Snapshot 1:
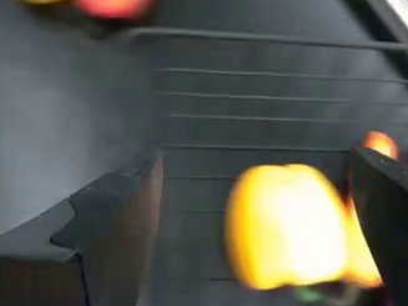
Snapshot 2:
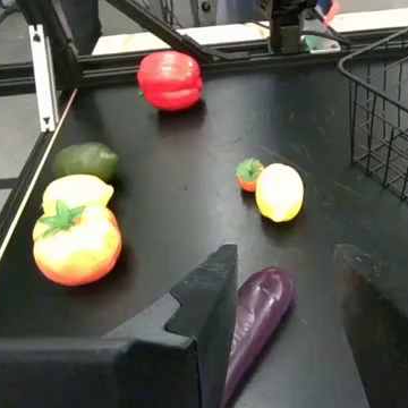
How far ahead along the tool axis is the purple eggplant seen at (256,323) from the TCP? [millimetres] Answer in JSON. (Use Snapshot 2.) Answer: {"answer_mm": 141}
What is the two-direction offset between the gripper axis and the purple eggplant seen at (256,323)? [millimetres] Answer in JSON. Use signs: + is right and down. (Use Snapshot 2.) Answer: {"right_mm": -13, "down_mm": 133}
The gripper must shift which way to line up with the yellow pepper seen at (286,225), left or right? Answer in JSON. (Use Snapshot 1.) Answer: {"answer": "right"}
